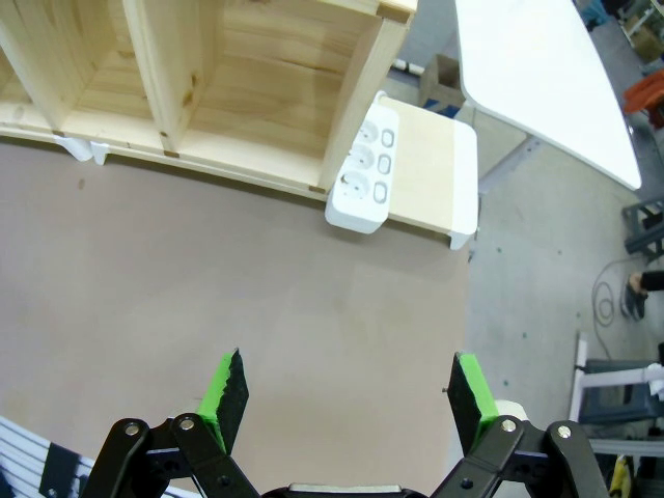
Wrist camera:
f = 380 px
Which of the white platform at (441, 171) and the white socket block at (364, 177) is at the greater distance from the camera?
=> the white platform
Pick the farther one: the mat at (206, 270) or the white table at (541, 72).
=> the white table
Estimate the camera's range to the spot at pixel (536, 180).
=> about 1.859 m
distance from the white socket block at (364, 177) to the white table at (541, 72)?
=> about 0.708 m
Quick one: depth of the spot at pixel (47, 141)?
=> about 0.421 m
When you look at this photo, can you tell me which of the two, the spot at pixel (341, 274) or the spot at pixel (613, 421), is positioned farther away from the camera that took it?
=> the spot at pixel (613, 421)
